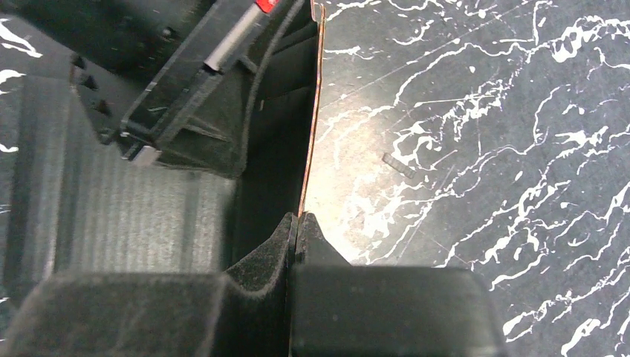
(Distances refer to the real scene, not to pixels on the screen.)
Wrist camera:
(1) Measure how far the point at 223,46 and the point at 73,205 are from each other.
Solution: The distance separating the point at 223,46 and the point at 73,205 is roughly 15.6 cm.
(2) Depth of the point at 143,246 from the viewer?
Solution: The camera sees the point at 143,246 at a depth of 20.8 cm.
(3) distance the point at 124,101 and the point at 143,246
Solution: Taking depth into account, the point at 124,101 and the point at 143,246 are 12.1 cm apart.
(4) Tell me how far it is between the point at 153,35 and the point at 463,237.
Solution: Taking depth into account, the point at 153,35 and the point at 463,237 are 26.0 cm apart.
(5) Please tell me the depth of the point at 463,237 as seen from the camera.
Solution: Looking through the camera, the point at 463,237 is about 27.0 cm away.
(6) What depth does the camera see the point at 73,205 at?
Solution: From where the picture was taken, the point at 73,205 is about 19.8 cm away.
